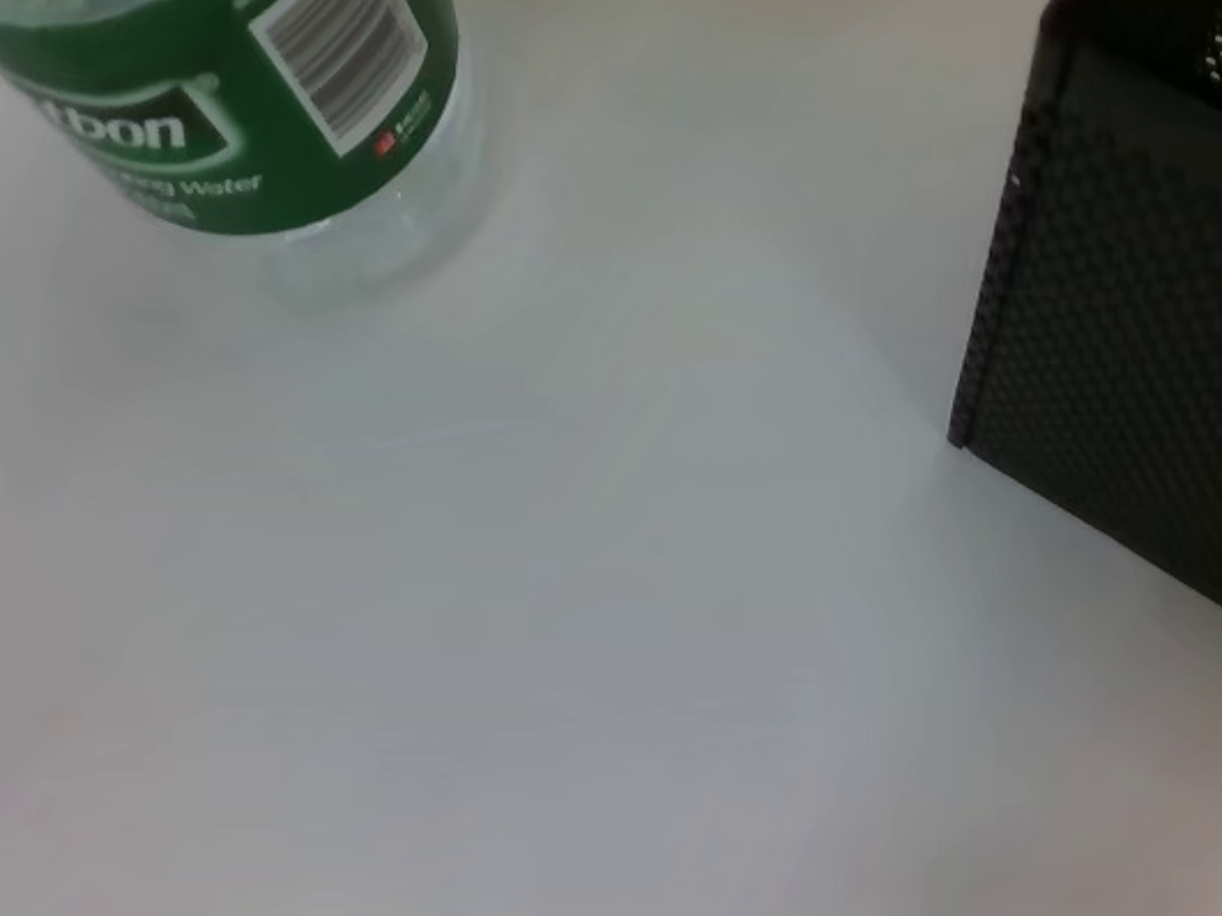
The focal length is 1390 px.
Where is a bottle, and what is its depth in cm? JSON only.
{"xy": [261, 77], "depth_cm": 17.5}
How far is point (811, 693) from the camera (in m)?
0.209
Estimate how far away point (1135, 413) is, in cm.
16.6
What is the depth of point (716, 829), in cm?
20.4
